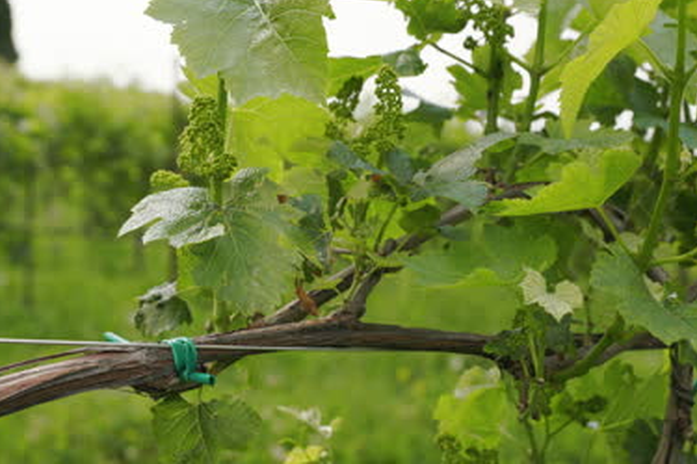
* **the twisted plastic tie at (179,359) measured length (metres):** 0.06
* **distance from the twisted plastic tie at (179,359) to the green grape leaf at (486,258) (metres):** 0.19
